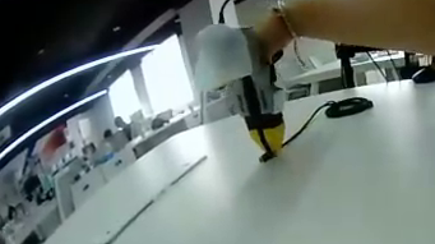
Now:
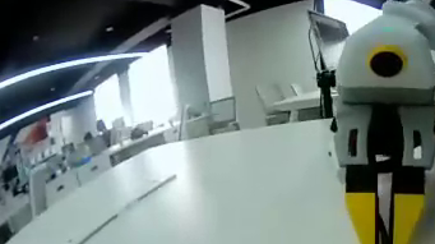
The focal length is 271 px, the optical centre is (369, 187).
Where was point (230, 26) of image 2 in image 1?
[239, 8]
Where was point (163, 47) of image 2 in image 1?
[174, 37]
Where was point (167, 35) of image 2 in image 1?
[177, 24]
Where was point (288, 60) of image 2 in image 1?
hidden
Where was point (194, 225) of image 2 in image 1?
[231, 200]
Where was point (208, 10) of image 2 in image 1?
out of view
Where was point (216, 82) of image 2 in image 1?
hidden
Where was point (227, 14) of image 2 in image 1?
out of view
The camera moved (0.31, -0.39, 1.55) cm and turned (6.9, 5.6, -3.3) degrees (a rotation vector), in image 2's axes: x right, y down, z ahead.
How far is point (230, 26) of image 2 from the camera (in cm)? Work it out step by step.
Same point in image 1: (239, 8)
Lens distortion: too large to triangulate
Depth by eye ≈ 436.9 cm
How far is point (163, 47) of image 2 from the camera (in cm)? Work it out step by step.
Same point in image 1: (174, 37)
Lens distortion: too large to triangulate
Depth by eye ≈ 392.2 cm
